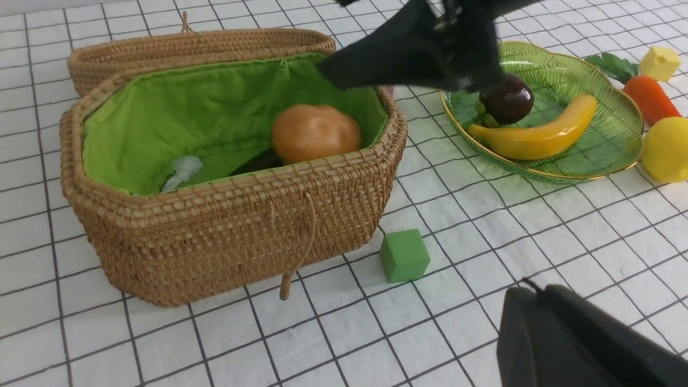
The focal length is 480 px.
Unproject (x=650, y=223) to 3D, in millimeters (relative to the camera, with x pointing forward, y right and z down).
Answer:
(551, 342, 27)

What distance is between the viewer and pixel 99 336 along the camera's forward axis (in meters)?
0.395

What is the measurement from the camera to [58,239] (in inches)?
17.57

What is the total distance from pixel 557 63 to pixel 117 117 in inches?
21.47

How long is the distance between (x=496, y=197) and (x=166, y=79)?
0.365m

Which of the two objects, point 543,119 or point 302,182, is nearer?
point 302,182

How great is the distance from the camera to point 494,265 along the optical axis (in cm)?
48.9

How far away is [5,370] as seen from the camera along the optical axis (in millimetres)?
370

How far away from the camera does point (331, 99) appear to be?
1.577 ft

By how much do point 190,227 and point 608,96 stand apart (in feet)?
1.763

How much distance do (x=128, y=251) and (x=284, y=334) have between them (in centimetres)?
14.3

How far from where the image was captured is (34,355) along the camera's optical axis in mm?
380

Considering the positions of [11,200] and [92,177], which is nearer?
[92,177]

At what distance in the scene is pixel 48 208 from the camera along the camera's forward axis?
0.467 meters

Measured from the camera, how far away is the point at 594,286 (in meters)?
0.485

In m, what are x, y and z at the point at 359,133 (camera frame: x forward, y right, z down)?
(0.459, 0.011, -0.063)

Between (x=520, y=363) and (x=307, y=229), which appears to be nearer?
(x=520, y=363)

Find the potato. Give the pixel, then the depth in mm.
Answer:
(315, 135), 432 mm
